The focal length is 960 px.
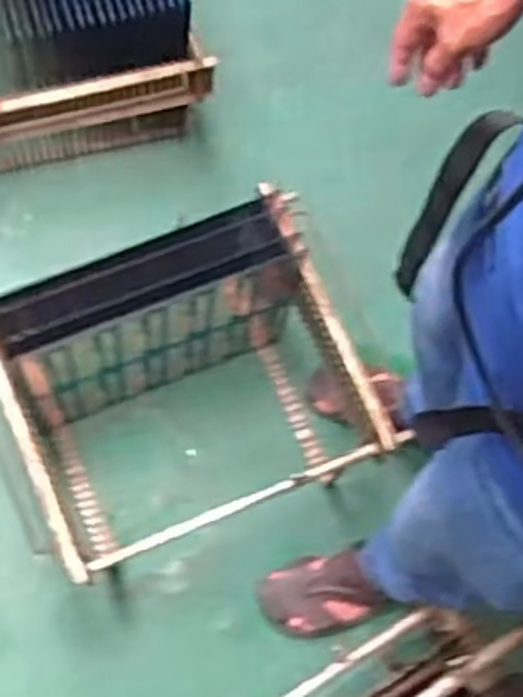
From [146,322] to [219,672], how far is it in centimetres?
52.6

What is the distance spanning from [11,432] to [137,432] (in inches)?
11.30

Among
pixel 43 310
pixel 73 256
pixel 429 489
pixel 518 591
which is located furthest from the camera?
pixel 73 256

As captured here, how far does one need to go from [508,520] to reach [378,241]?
960 millimetres

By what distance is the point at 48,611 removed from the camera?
4.522ft

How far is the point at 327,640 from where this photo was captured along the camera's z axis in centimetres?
139.2

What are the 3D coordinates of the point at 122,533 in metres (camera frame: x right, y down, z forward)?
(-0.208, 0.277, 1.422)

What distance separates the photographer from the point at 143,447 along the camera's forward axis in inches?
58.49

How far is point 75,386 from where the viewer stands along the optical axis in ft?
4.44

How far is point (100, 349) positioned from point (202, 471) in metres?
0.34

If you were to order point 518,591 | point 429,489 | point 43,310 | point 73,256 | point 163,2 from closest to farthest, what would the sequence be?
point 518,591, point 429,489, point 43,310, point 163,2, point 73,256

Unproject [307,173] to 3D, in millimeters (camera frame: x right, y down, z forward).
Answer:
(78, -306, 1714)

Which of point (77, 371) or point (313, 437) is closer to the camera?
point (77, 371)

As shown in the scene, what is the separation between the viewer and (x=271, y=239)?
4.265ft

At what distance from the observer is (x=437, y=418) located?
2.212 ft

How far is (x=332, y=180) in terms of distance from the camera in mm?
1711

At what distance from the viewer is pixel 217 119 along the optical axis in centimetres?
172.0

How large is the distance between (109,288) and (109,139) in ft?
1.75

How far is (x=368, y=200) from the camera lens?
5.571 feet

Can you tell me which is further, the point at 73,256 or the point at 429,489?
the point at 73,256

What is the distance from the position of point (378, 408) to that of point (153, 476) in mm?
390

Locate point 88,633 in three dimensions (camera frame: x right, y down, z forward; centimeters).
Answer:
(-25.0, 41.3, 136.7)

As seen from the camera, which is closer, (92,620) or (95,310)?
(95,310)
